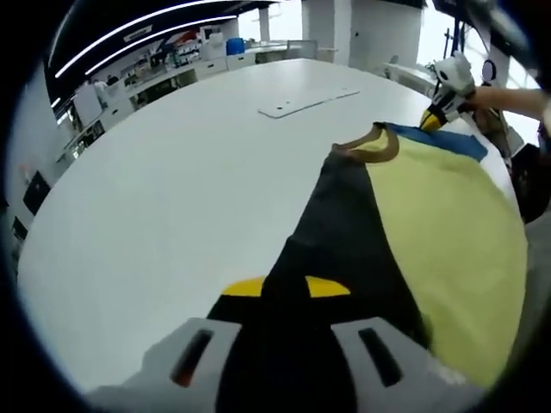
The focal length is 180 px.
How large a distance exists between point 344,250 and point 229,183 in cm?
13.6

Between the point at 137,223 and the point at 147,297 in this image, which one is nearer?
the point at 147,297

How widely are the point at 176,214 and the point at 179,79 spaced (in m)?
2.76

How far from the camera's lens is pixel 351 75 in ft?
1.82

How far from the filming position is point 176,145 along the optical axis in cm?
25.6

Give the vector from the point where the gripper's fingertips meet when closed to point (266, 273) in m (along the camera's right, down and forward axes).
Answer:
(-0.011, 0.005, 0.008)

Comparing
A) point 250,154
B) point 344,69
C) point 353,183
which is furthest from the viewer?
point 344,69

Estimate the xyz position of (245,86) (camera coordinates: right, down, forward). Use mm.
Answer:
(-109, -333, 442)

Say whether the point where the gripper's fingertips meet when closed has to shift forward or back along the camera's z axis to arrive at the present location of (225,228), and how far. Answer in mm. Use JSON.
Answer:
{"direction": "forward", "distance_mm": 34}

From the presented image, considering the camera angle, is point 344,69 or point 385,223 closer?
point 385,223

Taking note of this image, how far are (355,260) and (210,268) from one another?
0.386 ft

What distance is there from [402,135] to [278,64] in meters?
0.75

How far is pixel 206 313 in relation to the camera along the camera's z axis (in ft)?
0.36

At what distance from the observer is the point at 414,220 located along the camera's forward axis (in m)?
0.15

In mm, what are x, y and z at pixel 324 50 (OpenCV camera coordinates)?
(802, -2993, 2596)

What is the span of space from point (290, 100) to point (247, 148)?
0.625 ft

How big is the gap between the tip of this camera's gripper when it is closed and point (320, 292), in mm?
40

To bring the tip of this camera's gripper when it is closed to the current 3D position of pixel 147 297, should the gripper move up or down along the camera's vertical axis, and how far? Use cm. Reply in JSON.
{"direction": "down", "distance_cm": 3.6}

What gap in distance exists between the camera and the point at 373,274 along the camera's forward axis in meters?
0.12

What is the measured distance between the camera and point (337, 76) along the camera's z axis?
0.52 metres

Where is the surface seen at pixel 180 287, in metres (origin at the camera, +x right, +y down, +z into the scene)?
(-0.087, 0.073, 0.122)

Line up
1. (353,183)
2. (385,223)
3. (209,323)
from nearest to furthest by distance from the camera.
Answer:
(209,323) < (385,223) < (353,183)

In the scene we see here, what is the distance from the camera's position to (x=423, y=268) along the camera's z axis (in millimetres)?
117

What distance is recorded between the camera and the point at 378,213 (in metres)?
0.15

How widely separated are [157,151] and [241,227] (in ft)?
0.77

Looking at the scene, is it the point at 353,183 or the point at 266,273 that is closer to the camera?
the point at 266,273

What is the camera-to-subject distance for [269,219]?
16.3 centimetres
